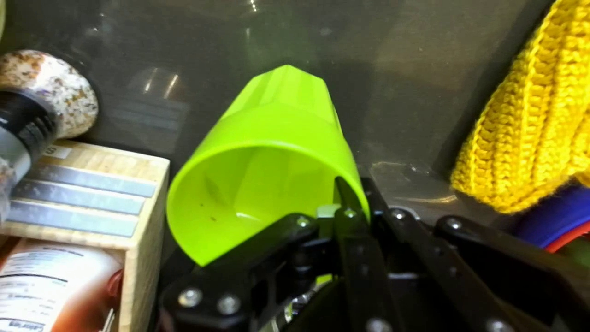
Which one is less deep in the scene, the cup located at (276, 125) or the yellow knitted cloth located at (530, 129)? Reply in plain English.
The cup is closer to the camera.
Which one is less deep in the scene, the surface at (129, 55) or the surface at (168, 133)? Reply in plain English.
The surface at (129, 55) is closer to the camera.
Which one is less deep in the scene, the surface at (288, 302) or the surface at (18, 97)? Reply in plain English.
The surface at (288, 302) is closer to the camera.
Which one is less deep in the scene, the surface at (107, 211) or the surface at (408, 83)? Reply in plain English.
The surface at (107, 211) is closer to the camera.
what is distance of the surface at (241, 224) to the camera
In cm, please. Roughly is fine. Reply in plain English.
18 centimetres, roughly.
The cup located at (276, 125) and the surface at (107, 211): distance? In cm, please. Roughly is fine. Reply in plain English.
13 centimetres or so.
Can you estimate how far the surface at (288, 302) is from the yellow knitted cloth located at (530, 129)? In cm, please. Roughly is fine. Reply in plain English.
20 centimetres or so.
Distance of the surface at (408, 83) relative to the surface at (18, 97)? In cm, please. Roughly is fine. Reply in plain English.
They're about 24 centimetres apart.
